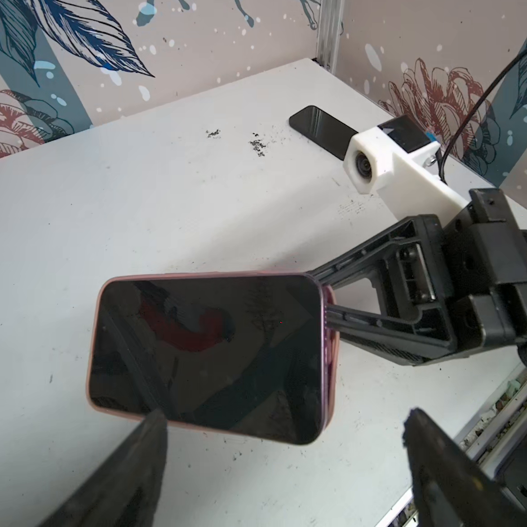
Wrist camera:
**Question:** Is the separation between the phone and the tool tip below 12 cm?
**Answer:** yes

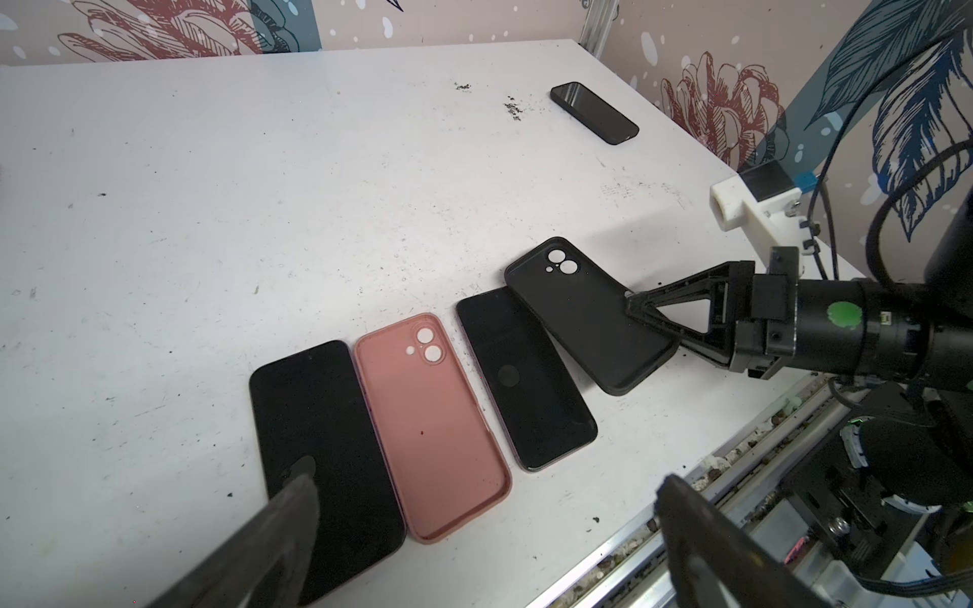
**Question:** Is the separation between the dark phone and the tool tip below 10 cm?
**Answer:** no

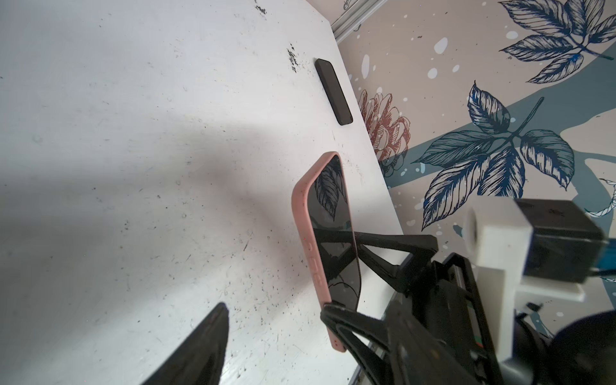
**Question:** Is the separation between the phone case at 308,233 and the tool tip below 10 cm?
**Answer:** yes

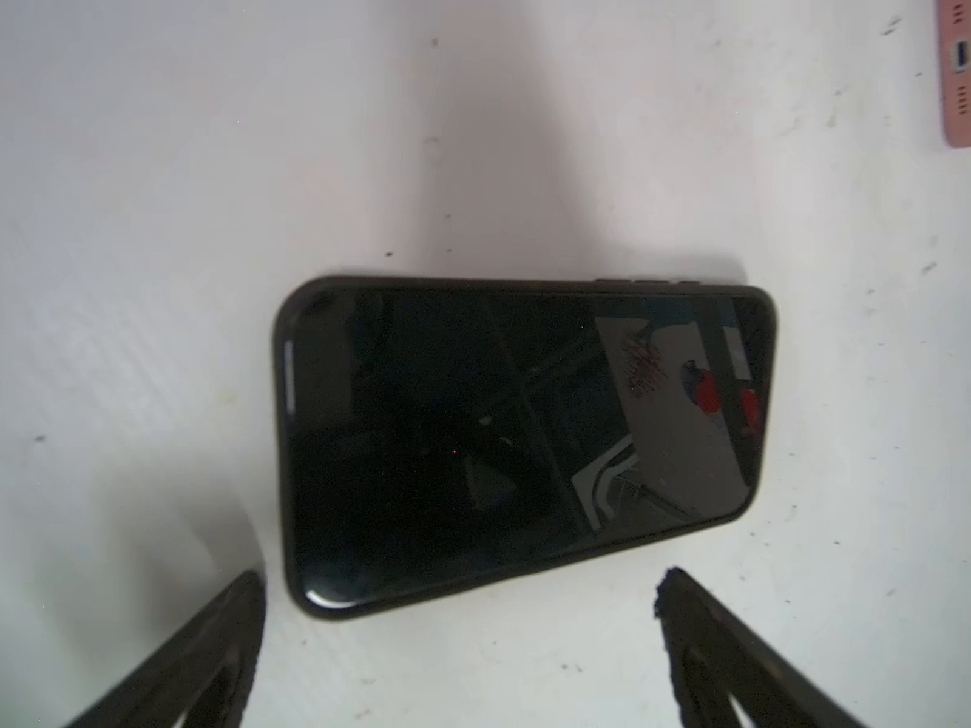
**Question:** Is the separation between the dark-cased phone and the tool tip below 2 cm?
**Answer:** no

